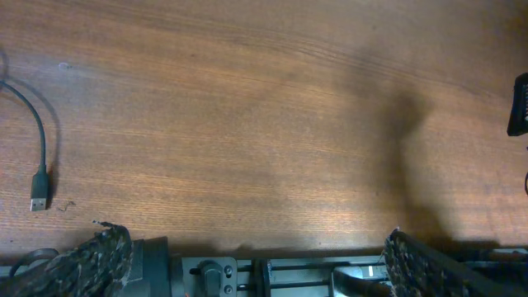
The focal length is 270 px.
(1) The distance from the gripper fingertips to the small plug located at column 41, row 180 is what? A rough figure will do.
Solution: around 308 mm
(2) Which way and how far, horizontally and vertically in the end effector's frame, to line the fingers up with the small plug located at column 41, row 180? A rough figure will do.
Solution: left: 241 mm, then down: 85 mm
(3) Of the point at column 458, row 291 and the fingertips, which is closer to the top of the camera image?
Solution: the fingertips
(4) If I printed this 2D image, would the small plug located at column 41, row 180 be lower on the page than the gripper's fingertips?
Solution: no
